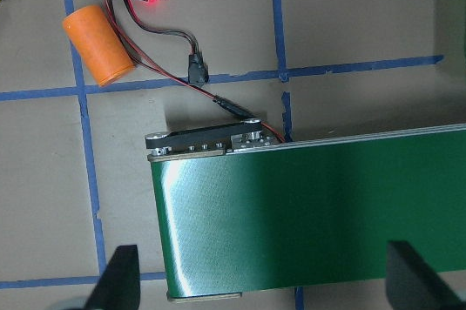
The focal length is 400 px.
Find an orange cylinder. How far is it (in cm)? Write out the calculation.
Location: (91, 33)
Endpoints: (77, 11), (118, 78)
Size in the image = √((118 − 77)² + (78 − 11)²) = 79 px
True size ≈ 7.9 cm
Depth = focal length × true size ÷ size in the image = 400 × 7.9 ÷ 79 = 40.0 cm
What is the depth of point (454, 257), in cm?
39.9
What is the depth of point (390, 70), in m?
0.446
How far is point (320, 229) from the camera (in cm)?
39.7
